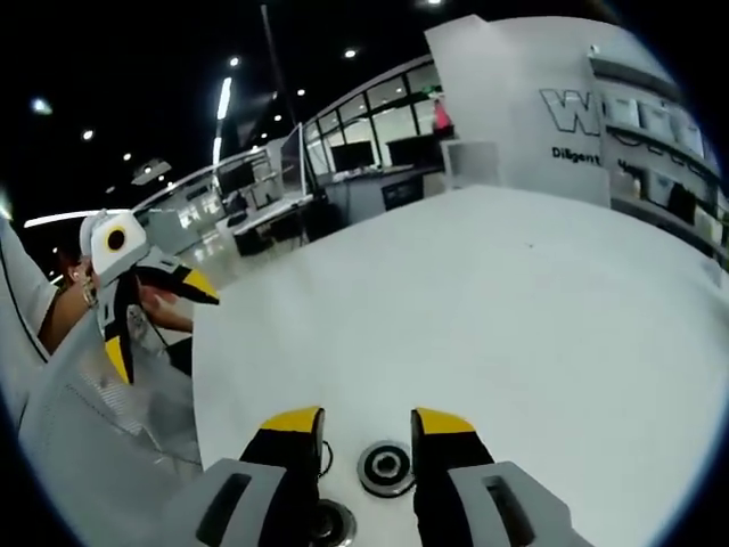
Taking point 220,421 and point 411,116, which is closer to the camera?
point 220,421

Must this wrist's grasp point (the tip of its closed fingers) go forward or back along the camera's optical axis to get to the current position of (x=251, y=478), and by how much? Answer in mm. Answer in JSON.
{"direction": "back", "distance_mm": 77}

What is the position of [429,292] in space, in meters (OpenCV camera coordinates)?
(0.087, 0.001, 0.327)

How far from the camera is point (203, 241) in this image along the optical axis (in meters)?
4.191

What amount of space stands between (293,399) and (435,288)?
0.235 meters

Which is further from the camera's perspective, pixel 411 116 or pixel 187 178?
pixel 187 178

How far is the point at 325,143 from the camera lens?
4.384 meters

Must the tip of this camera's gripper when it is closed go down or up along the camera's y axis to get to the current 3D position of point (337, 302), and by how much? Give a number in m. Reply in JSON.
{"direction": "up", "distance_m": 0.045}

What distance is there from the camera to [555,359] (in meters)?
0.179

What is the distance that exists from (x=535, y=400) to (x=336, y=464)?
17.4 centimetres

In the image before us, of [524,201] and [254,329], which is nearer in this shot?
[254,329]

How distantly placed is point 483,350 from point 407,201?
2.166m

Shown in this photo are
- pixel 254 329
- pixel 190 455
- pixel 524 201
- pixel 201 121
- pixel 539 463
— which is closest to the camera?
pixel 539 463

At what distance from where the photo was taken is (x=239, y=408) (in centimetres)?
21.4

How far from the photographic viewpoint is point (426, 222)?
0.596 meters

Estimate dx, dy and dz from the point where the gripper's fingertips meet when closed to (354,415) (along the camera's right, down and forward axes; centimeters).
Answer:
(-1.5, 4.7, 6.7)

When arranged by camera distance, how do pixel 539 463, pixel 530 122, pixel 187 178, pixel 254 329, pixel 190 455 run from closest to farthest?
pixel 539 463 < pixel 190 455 < pixel 254 329 < pixel 530 122 < pixel 187 178

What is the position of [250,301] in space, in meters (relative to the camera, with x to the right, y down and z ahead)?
(-0.227, 0.020, 0.426)

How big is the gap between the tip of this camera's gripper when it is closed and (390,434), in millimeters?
71

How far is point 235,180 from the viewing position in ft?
9.624

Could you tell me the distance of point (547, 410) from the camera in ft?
0.464

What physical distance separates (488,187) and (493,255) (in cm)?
75.3

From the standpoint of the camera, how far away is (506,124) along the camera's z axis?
1550 millimetres

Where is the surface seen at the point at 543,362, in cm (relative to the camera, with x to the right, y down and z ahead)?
(17.3, 7.0, 18.2)

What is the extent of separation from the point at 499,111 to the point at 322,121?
385.9 centimetres

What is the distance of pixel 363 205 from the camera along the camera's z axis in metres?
2.230

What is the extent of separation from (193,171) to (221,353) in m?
5.550
